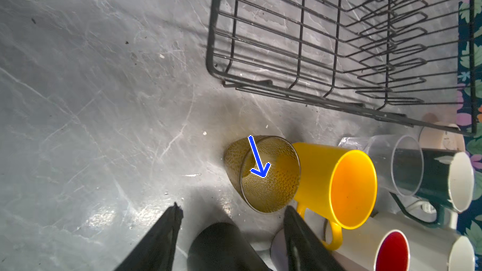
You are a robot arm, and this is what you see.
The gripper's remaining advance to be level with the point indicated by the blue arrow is 11.9 centimeters.
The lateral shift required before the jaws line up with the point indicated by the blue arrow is 4.4 centimeters right.
